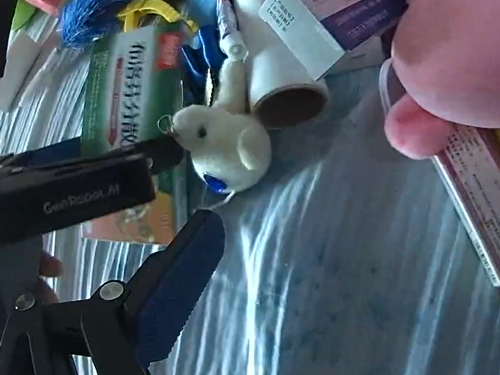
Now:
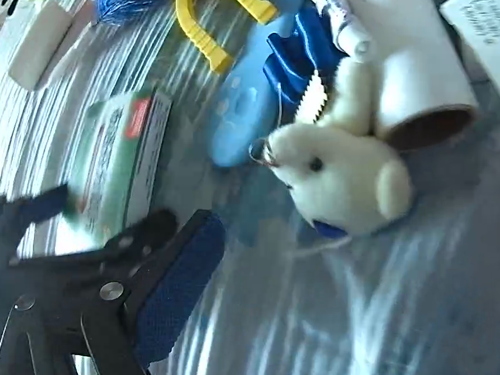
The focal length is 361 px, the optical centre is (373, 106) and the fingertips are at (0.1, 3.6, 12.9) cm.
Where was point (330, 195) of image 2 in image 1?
[211, 155]
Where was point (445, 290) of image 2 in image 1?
[309, 233]
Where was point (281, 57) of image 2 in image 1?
[190, 62]
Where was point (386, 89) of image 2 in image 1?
[253, 78]
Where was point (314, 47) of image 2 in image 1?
[208, 52]
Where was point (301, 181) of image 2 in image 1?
[193, 146]
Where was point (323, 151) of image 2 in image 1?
[205, 122]
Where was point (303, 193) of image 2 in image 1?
[196, 156]
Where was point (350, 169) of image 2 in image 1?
[223, 135]
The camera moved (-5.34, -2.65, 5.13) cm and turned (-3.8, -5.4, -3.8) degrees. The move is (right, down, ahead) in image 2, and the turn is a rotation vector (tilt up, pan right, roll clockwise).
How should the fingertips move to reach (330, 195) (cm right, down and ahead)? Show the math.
Match in image 1: (211, 155)
Lens distortion: too large to triangulate
Depth by eye ≈ 13.5 cm
Right of the camera = (x - centre x) × depth / focal length = (330 - 373) × 13.5 / 361 = -1.6 cm
Down from the camera = (y - centre y) × depth / focal length = (195 - 106) × 13.5 / 361 = 3.3 cm
Offset = (right, down, depth) - fingertips = (-1.6, 3.3, 13.5) - (0.1, 3.6, 12.9) = (-1.7, -0.3, 0.6) cm
Between the fingers? maybe
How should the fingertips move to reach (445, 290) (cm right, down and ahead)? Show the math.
Match in image 1: (309, 233)
Lens distortion: too large to triangulate
Depth by eye ≈ 15.0 cm
Right of the camera ≈ 3.3 cm
Down from the camera ≈ 8.5 cm
Offset = (right, down, depth) - fingertips = (3.3, 8.5, 15.0) - (0.1, 3.6, 12.9) = (3.2, 4.9, 2.1) cm
Between the fingers? no
